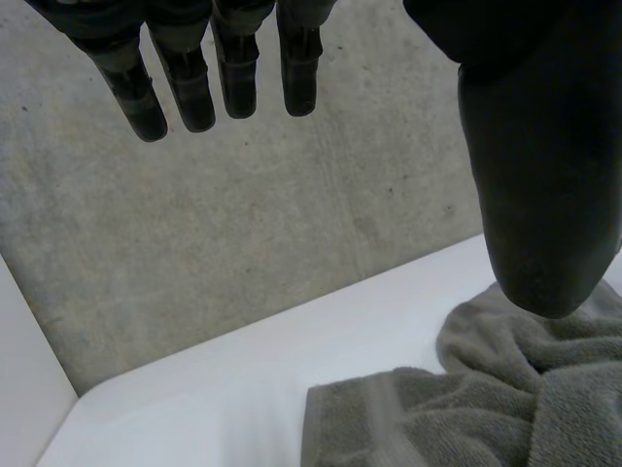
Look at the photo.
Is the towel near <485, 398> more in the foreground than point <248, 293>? Yes
